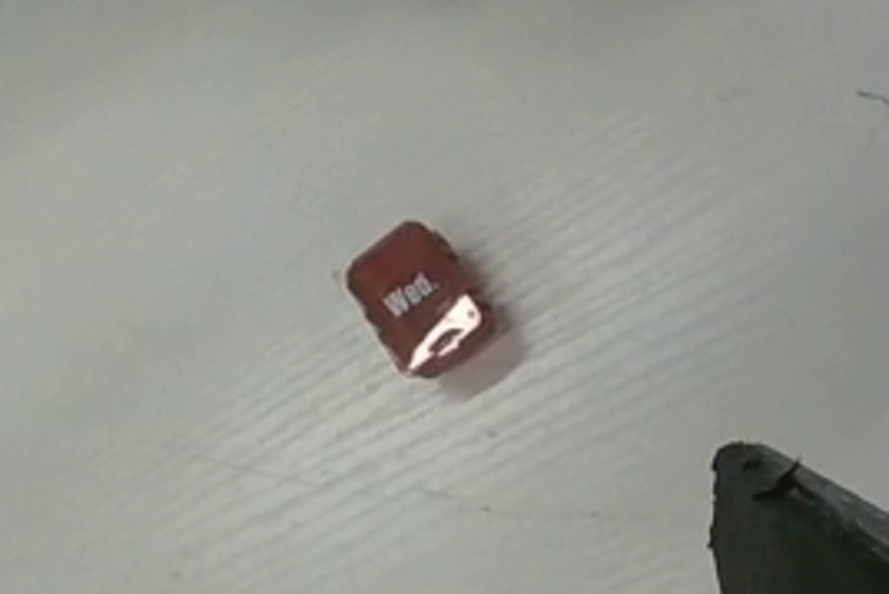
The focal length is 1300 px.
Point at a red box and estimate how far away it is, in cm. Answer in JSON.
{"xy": [429, 310], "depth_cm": 35.5}
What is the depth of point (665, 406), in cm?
34.7
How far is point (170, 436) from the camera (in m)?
0.404
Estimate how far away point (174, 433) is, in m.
0.404
